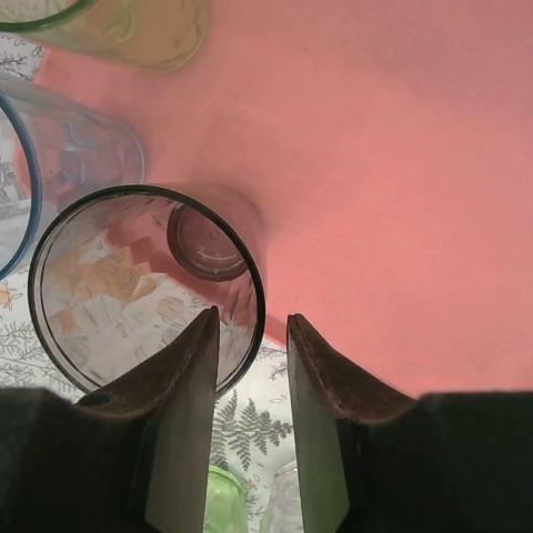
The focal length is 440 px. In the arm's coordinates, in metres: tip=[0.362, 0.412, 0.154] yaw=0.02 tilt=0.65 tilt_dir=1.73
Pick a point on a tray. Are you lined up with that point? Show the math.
Tray: at (433, 167)
Going straight down, the gripper lands at: (278, 248)
Error right in the picture ≈ 0.093 m
Error up in the picture ≈ 0.051 m
Picture right, in the arm's axes = (cos(yaw), sin(yaw)) = (cos(0.02), sin(0.02)) = (1.000, 0.020)
Picture up, in the arm's axes = (-sin(yaw), cos(yaw)) = (-0.020, 1.000)
Move = error right · picture right + error up · picture up = 0.093 · (1.000, 0.020) + 0.051 · (-0.020, 1.000) = (0.092, 0.053) m
Goal = tip + move = (0.362, 0.412) + (0.092, 0.053) = (0.454, 0.465) m
Length of the move = √(0.092² + 0.053²) = 0.106 m
Lined up (within 0.02 m)? 0.106 ≥ 0.02, so no
